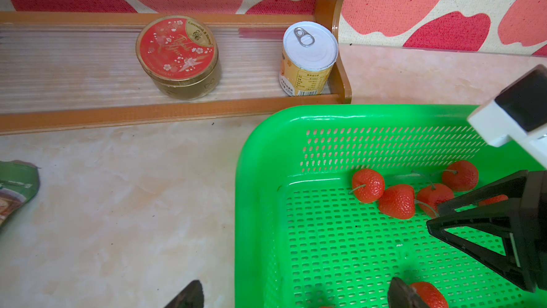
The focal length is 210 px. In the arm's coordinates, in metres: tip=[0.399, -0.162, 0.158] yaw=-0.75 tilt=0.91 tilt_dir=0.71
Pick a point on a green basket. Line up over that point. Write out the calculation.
Green basket: at (322, 251)
Where the gripper would land: (277, 280)
Error right in the image ≈ 0.053 m
Error up in the image ≈ 0.027 m
Image right, in the arm's axes = (cos(yaw), sin(yaw)) = (cos(-0.75), sin(-0.75)) = (0.732, -0.682)
Image up, in the arm's axes = (-sin(yaw), cos(yaw)) = (0.682, 0.732)
Move = error right · image right + error up · image up = 0.053 · (0.732, -0.682) + 0.027 · (0.682, 0.732) = (0.057, -0.016) m
Goal = tip + move = (0.399, -0.162) + (0.057, -0.016) = (0.456, -0.178) m
Length of the move = √(0.057² + (-0.016)²) = 0.059 m
Already lined up (within 0.02 m)? 0.059 ≥ 0.02, so no
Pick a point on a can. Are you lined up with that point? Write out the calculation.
Can: at (176, 42)
Where the gripper would land: (277, 280)
Error right in the image ≈ -0.141 m
Error up in the image ≈ 0.261 m
Image right, in the arm's axes = (cos(yaw), sin(yaw)) = (cos(-0.75), sin(-0.75)) = (0.732, -0.682)
Image up, in the arm's axes = (-sin(yaw), cos(yaw)) = (0.682, 0.732)
Move = error right · image right + error up · image up = -0.141 · (0.732, -0.682) + 0.261 · (0.682, 0.732) = (0.075, 0.287) m
Goal = tip + move = (0.399, -0.162) + (0.075, 0.287) = (0.474, 0.125) m
Length of the move = √(0.075² + 0.287²) = 0.297 m
Lined up (within 0.02 m)? 0.297 ≥ 0.02, so no
